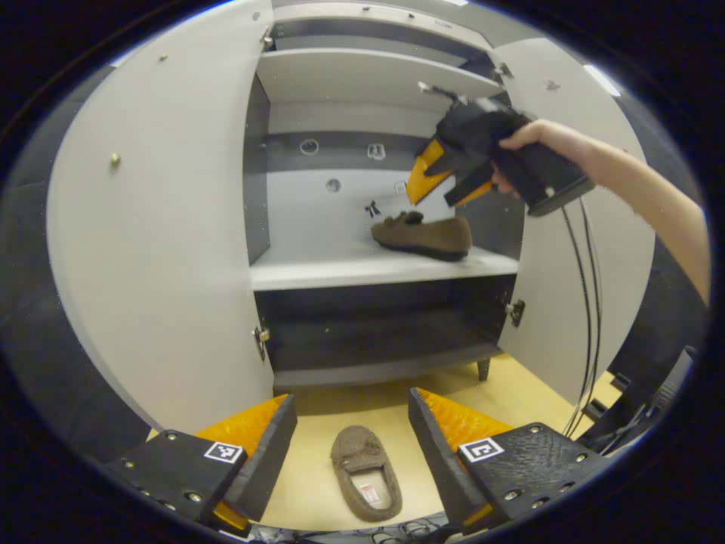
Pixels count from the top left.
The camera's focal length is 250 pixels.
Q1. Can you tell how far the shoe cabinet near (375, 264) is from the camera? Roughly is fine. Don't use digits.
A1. Thirty-eight centimetres.

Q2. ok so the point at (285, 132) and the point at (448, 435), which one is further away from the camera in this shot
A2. The point at (285, 132).

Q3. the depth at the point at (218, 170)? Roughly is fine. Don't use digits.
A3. Nineteen centimetres.

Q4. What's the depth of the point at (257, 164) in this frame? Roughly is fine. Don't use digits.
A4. Forty centimetres.

